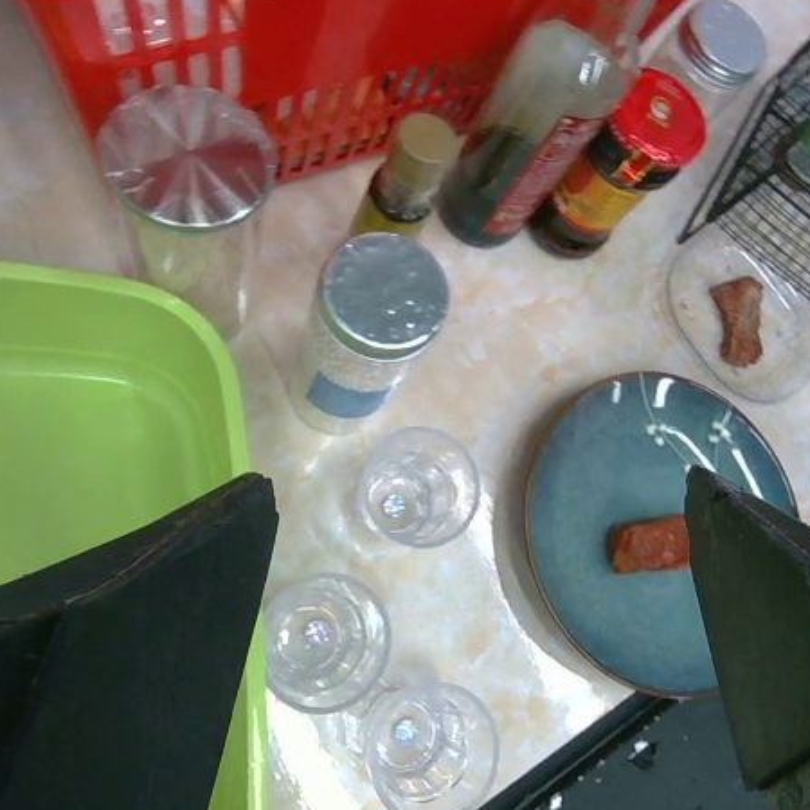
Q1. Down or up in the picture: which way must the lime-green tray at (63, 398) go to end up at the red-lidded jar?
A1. up

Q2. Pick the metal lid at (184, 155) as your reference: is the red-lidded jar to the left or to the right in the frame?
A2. right

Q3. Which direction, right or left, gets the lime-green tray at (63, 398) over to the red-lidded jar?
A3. right

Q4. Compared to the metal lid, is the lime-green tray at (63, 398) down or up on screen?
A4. down

